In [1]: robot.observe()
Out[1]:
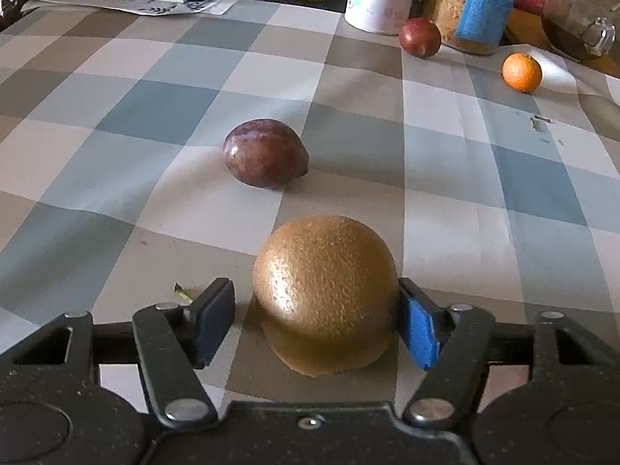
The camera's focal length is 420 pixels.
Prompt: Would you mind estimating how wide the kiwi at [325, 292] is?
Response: 47mm.

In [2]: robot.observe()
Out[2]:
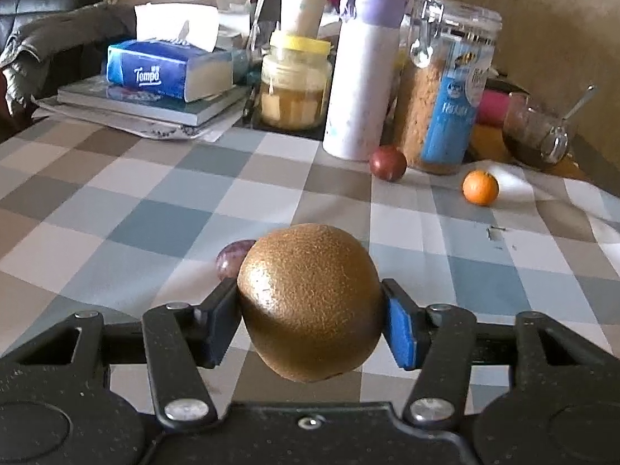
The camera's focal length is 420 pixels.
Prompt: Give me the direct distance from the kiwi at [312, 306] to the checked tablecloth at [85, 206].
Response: 266mm.

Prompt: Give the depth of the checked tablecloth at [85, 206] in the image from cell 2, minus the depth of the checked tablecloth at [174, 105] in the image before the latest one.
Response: 50mm.

